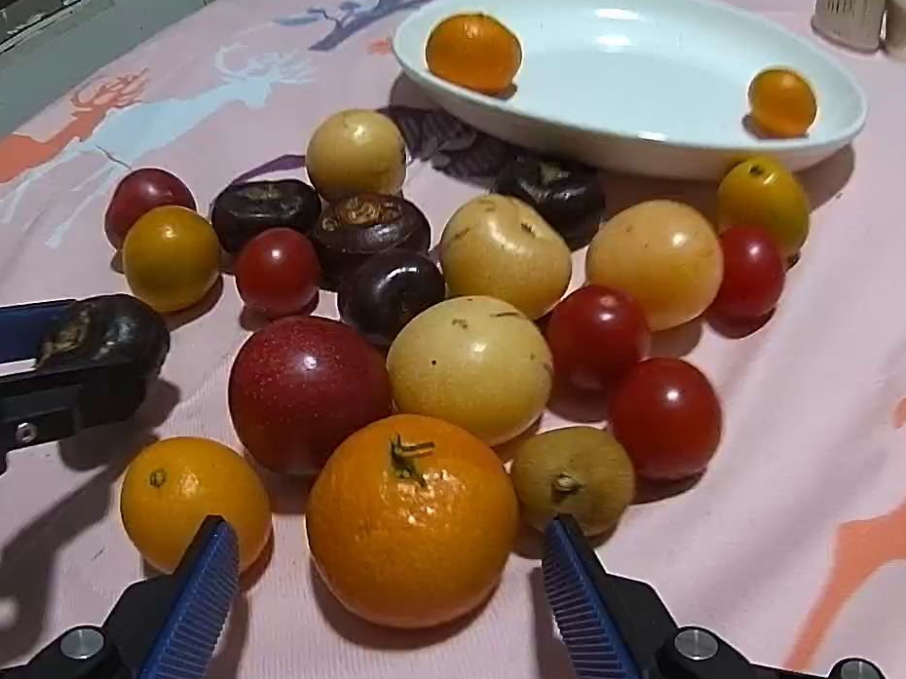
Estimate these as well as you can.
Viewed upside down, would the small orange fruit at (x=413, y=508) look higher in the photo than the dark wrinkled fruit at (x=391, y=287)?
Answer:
yes
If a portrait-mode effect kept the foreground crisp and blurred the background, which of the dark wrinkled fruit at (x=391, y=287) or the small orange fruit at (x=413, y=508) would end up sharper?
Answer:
the small orange fruit
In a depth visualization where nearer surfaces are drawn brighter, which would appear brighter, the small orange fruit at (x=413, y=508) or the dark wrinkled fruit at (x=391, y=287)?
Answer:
the small orange fruit
